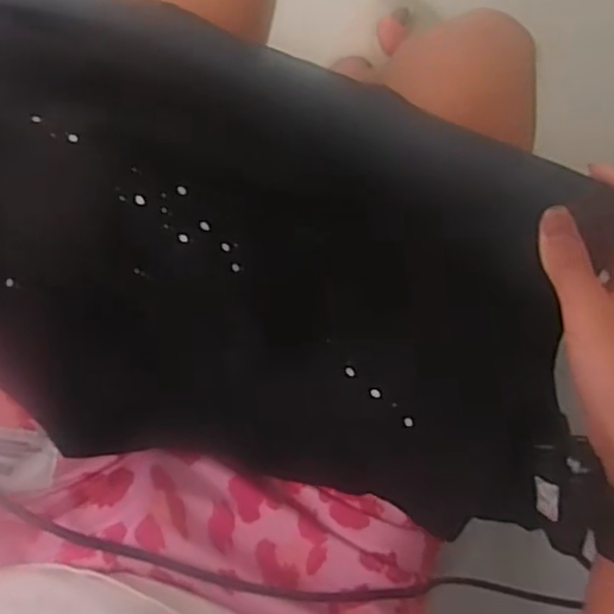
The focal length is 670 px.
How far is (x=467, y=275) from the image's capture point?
0.371 metres

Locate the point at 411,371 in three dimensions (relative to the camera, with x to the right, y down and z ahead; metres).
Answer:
(0.053, 0.031, 0.369)

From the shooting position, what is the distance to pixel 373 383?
0.368 meters

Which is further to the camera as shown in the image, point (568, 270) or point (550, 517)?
point (550, 517)

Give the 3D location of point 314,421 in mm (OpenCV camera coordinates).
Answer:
(3, 57, 371)

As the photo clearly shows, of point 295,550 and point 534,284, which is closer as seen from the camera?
point 534,284

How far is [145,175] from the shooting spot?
0.315m

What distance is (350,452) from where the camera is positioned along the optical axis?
37.6 centimetres

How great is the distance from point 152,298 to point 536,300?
20.0 cm

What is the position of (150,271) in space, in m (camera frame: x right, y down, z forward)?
(-0.079, -0.019, 0.334)

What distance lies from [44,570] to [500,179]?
1.016 ft

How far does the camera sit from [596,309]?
13.95 inches

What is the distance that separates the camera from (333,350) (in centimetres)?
36.9

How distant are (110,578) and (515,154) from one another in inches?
12.09

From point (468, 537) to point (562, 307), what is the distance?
0.266 metres

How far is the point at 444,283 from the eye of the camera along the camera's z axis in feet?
1.208

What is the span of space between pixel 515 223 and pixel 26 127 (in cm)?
25.7

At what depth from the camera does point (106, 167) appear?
0.308 metres

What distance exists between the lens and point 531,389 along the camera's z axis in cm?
38.0

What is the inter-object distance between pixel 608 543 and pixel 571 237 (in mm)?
149
